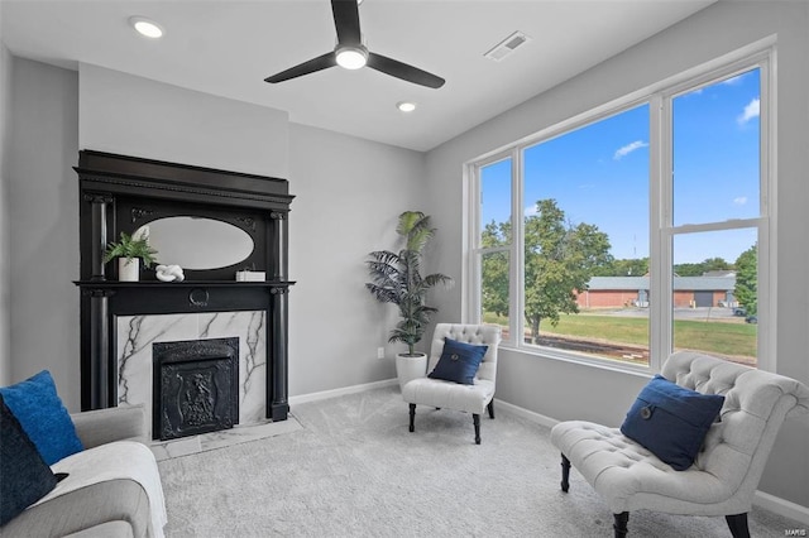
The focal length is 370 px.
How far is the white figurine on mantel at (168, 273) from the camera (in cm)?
294.5
